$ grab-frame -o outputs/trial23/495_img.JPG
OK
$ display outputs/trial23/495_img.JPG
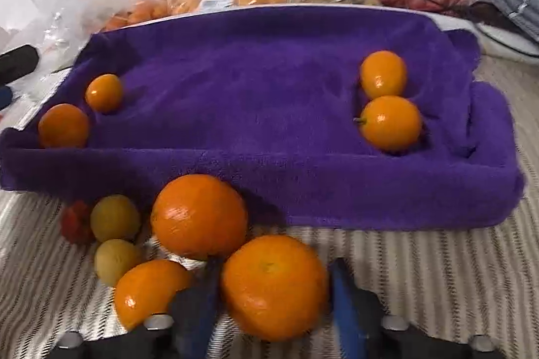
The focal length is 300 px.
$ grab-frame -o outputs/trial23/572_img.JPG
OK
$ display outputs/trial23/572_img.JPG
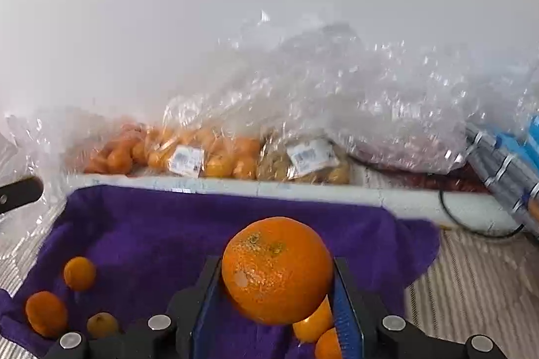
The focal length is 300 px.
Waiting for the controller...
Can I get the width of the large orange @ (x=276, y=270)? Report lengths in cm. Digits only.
3.8
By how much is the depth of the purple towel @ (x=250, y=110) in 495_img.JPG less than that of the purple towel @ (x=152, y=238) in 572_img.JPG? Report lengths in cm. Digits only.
10.0
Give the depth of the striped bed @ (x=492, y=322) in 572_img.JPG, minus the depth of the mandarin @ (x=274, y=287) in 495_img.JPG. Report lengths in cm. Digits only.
9.3
